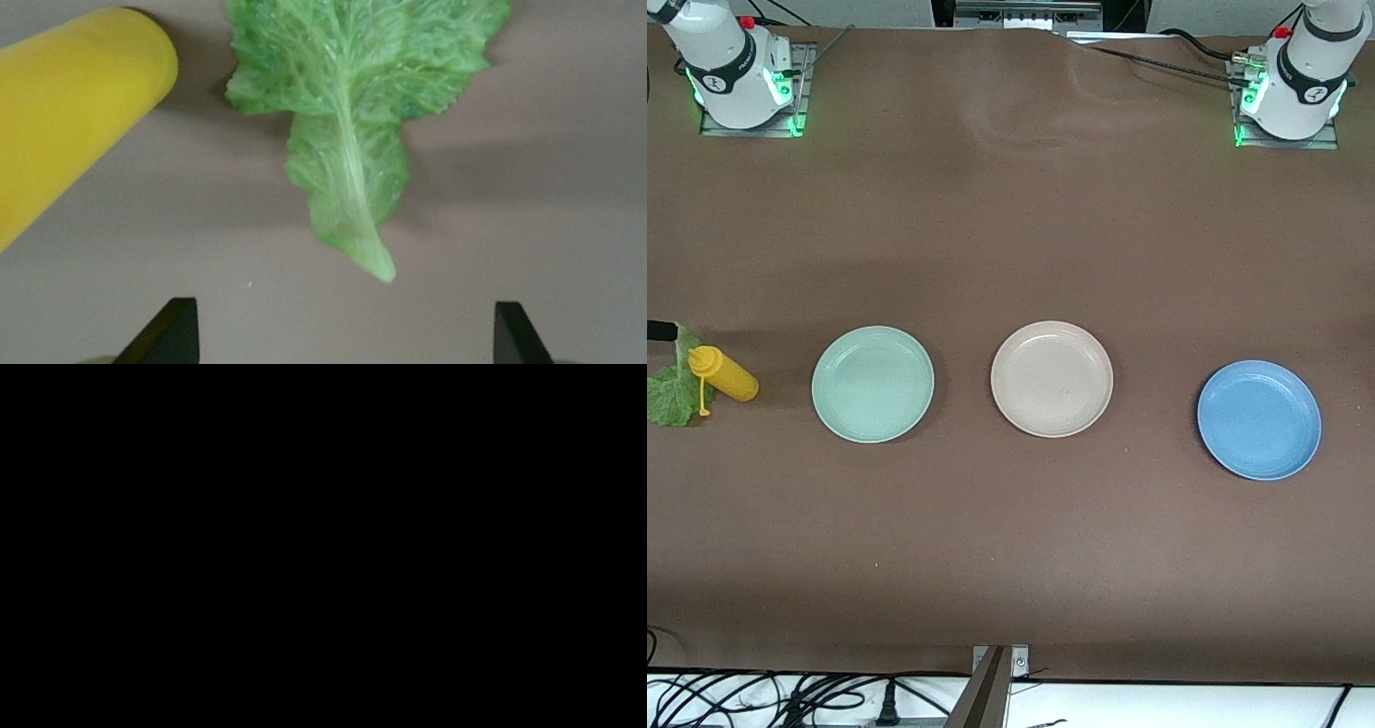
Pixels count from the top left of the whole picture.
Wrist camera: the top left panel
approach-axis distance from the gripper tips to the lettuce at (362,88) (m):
0.063
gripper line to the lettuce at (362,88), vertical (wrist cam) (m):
up by 0.070
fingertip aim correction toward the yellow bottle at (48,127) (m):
left by 0.088 / up by 0.062
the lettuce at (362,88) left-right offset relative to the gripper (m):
right by 0.002
